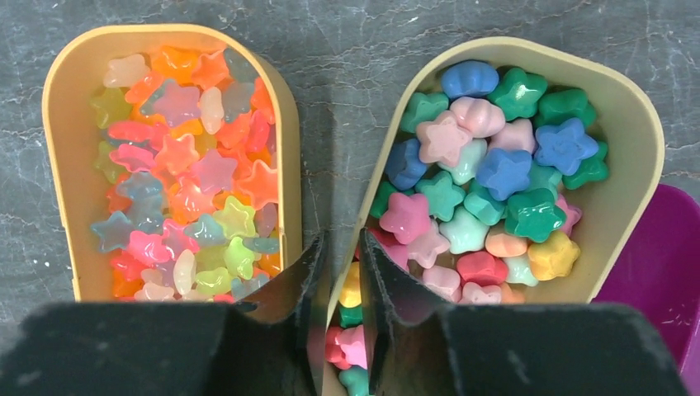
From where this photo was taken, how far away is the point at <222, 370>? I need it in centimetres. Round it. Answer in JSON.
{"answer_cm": 3}
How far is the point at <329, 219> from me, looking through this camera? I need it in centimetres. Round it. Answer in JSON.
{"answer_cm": 19}
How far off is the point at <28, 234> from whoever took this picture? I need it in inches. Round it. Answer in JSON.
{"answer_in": 8}
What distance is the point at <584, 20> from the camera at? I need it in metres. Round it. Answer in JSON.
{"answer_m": 0.16}
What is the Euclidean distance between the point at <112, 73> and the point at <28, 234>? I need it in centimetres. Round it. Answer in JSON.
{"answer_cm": 12}
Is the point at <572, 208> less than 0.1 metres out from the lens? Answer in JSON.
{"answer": false}
